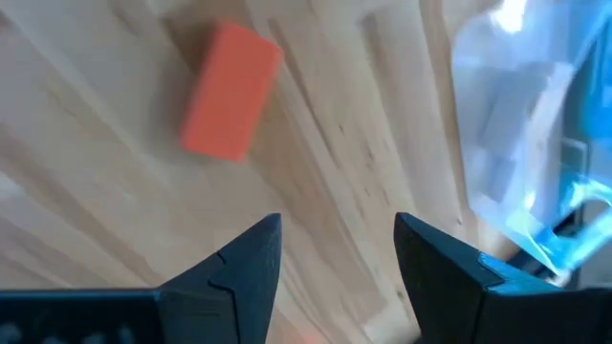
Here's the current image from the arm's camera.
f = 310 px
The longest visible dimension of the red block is 6.1 centimeters.
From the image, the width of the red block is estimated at 3.1 centimeters.
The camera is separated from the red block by 14.2 centimeters.
